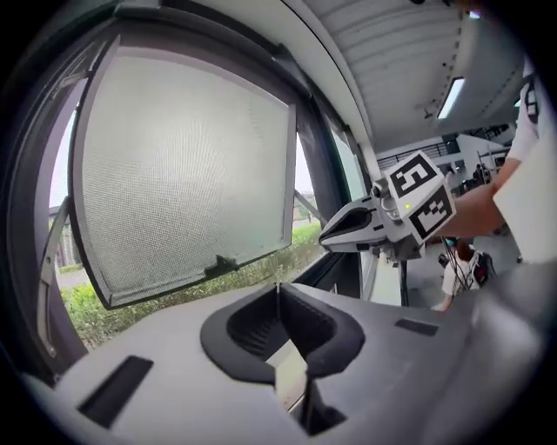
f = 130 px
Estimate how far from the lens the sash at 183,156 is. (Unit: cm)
32.0 cm.
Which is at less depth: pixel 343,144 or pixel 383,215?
Pixel 383,215.
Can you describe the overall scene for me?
A wide-angle camera looks out over a gripper toward a dark-framed window that is tilted open, with green bushes outside. On the right, a person's arm is next to a second device, and a large room with a lit ceiling stretches behind. Another person is low down in the background.
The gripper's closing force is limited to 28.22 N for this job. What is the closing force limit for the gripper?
The closing force limit is 28.22 N.
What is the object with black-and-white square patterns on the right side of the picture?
A hand-held gripper with marker tags
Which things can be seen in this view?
There is an open window with textured glass, green bushes, gripper parts, a tagged device, a person's arm, another person in the background and a ceiling light.
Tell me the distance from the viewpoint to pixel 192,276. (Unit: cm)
38.1 cm.
